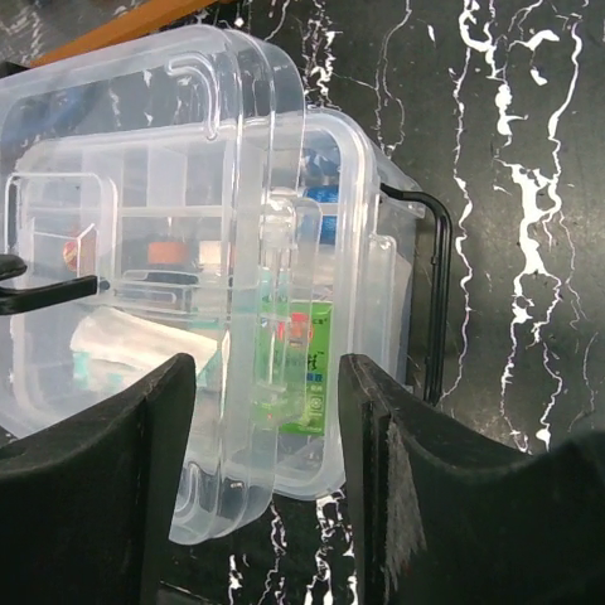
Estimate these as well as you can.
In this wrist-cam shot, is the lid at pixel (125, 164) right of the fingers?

No

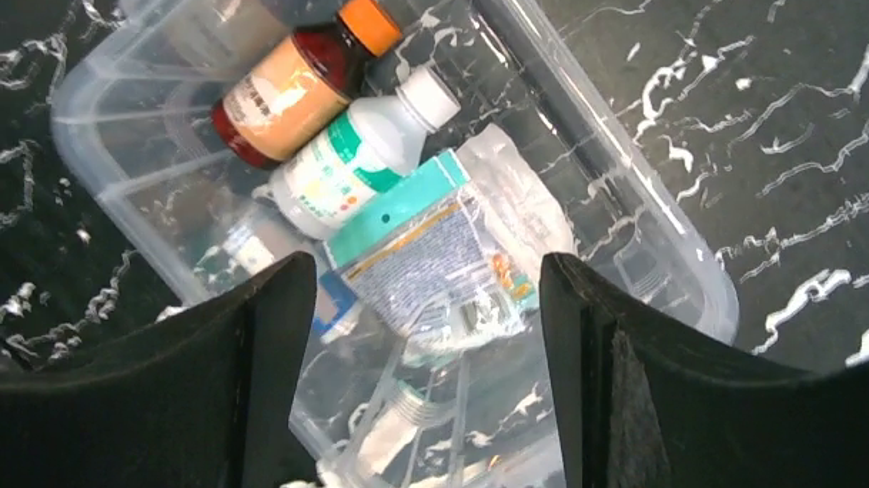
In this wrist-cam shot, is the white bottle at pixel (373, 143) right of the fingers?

No

